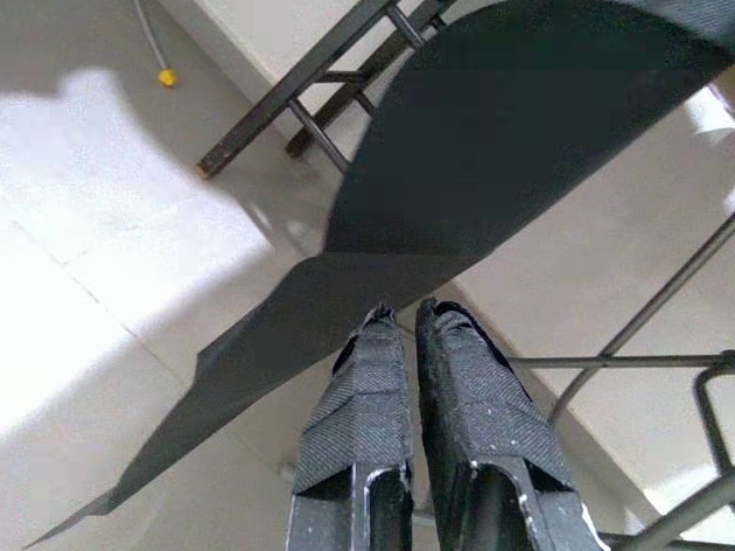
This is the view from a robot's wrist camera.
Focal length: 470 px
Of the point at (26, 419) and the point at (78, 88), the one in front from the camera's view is the point at (26, 419).
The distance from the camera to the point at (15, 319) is 593 mm.
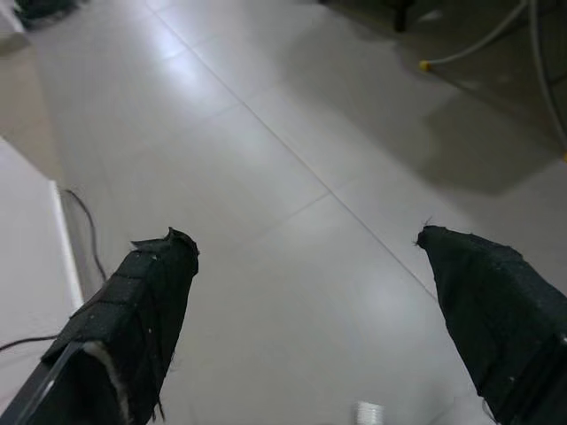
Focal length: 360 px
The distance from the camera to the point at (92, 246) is 1068 mm.
